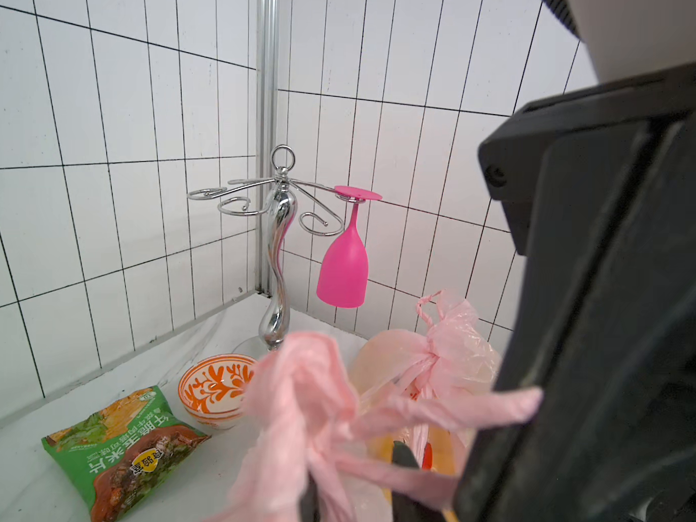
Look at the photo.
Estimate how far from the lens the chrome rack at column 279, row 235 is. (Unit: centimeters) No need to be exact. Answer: 49 cm
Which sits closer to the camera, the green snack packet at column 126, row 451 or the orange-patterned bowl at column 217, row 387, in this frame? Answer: the green snack packet
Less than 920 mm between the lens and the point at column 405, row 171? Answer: yes
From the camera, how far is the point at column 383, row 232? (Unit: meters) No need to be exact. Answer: 0.69 m
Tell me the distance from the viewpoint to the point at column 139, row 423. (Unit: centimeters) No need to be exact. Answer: 42 cm
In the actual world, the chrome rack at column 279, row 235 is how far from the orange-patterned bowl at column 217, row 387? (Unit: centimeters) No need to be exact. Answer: 23 cm
